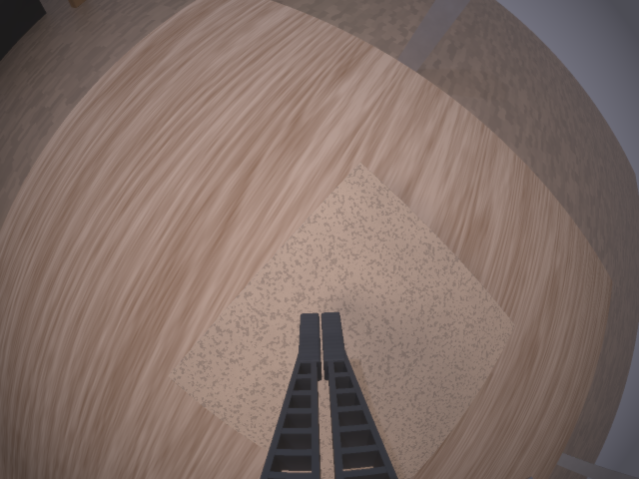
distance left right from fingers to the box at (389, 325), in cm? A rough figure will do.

Right 5 cm

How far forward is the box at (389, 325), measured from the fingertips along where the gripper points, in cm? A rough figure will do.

3 cm

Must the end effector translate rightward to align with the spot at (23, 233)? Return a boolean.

False

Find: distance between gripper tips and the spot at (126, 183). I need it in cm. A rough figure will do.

26 cm

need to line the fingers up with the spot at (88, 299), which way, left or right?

Left

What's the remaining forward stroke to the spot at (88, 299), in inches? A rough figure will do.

3 in

